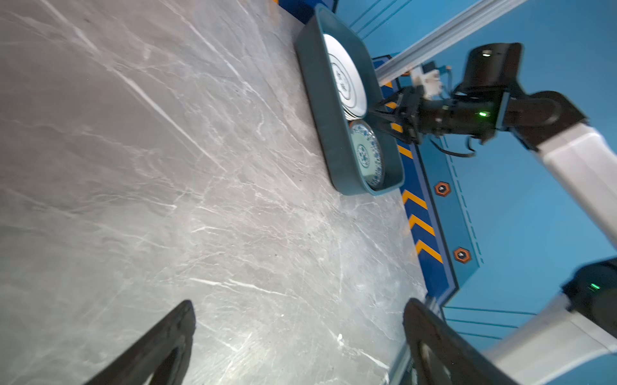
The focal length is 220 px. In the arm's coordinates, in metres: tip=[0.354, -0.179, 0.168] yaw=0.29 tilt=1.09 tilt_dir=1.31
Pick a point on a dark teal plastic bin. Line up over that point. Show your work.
Dark teal plastic bin: pixel (333, 126)
Where the gripper would land: (176, 299)
Offset right in the image ≈ 0.190 m
Offset up in the image ≈ 0.253 m
Image right, in the arm's axes = (cos(yaw), sin(yaw)) = (cos(0.29), sin(0.29)) = (0.958, 0.286)
Image up, in the arm's axes = (-sin(yaw), cos(yaw)) = (-0.286, 0.958)
Move = offset right × image right + offset up × image up = 0.190 × (0.958, 0.286) + 0.253 × (-0.286, 0.958) = (0.110, 0.297) m
Goal = tip + move = (0.354, -0.179) + (0.110, 0.297) = (0.464, 0.118) m
Length of the move = √(0.110² + 0.297²) = 0.317 m
Lined up to begin with (within 0.02 m)? 0.317 ≥ 0.02, so no
